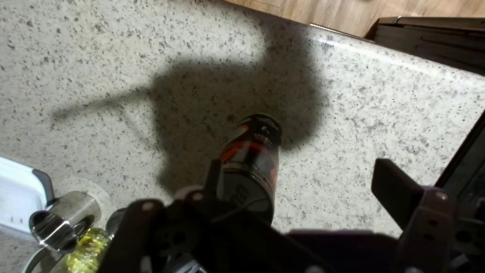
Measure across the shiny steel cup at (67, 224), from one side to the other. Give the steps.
True span ≈ 8.9 cm
Edges: (55, 202), (77, 240)
Span in pixels = √((77 − 55)² + (240 − 202)²) = 44 px
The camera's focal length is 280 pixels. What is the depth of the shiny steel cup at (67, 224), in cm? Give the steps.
Distance from the camera = focal length × true span ÷ span in pixels = 280 × 8.9 ÷ 44 = 56.6 cm
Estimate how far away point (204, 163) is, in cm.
51.7
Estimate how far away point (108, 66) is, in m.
0.474
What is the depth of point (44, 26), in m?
0.461
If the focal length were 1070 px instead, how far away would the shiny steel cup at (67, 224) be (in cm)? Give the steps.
Distance from the camera = focal length × true span ÷ span in pixels = 1070 × 8.9 ÷ 44 = 216.4 cm
